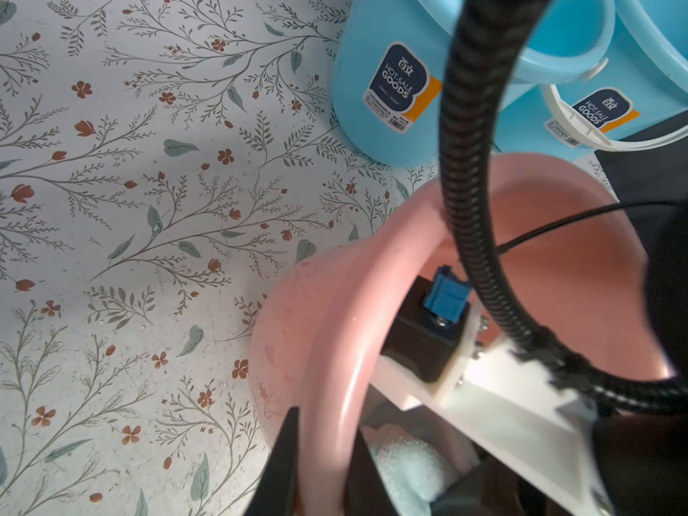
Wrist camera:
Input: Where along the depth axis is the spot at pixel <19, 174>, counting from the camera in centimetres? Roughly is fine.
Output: 22
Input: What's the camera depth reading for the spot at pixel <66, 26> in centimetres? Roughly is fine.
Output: 26
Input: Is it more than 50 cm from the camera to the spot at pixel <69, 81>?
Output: No.
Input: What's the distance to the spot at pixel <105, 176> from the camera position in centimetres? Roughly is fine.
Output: 25
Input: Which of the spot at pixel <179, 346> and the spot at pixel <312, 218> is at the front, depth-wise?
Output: spot at pixel <179, 346>
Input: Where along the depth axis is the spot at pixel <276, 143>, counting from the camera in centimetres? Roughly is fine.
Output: 32
